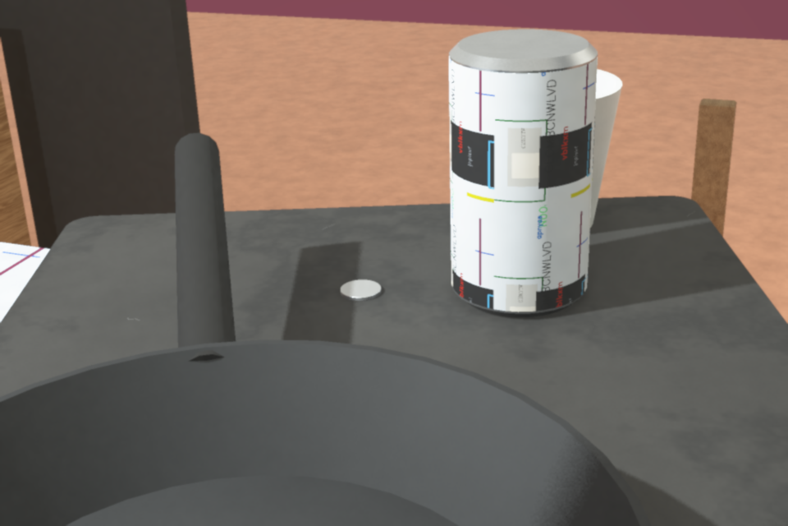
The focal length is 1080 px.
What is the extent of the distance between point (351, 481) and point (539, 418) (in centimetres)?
7.8

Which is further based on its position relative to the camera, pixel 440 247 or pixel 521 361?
pixel 440 247

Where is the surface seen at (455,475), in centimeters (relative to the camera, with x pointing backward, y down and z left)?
(-36.7, 7.2, -2.1)

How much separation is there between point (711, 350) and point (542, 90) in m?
0.135

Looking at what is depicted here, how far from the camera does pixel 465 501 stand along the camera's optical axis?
0.363 m

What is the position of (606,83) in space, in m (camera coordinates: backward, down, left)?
(-0.593, -0.098, -0.116)

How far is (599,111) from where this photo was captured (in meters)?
0.557

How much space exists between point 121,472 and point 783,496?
23.2cm

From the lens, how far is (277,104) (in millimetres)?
3774

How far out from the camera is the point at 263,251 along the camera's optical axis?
1.927 feet

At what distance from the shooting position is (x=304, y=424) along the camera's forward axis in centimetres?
39.3

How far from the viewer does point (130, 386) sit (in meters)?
0.388

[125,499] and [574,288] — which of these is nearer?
[125,499]

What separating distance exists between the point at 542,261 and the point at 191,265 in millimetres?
158

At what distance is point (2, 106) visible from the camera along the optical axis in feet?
6.212

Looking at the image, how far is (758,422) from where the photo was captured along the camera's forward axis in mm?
421

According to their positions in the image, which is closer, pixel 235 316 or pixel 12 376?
pixel 12 376

